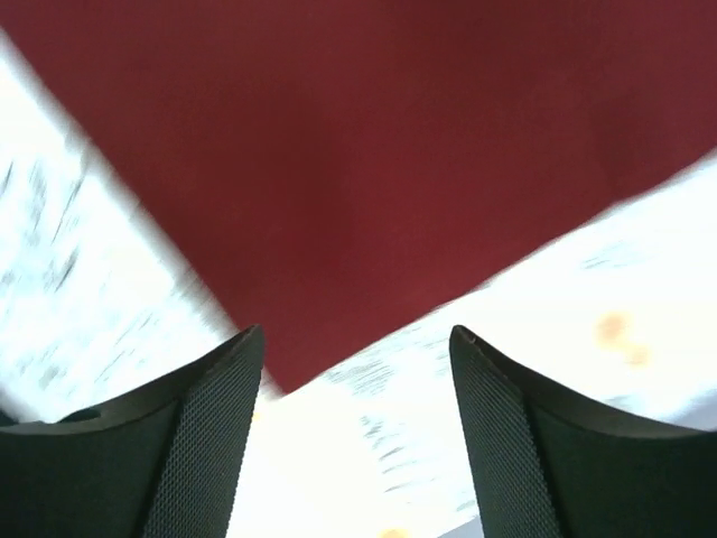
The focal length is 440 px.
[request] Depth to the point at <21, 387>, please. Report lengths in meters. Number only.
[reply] 0.260
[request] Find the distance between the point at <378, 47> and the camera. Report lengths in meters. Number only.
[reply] 0.220
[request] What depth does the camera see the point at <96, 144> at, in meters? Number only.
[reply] 0.217
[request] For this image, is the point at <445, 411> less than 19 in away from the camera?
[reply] Yes
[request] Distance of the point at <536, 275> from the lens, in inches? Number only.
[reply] 11.3
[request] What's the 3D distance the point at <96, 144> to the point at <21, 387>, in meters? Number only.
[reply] 0.156
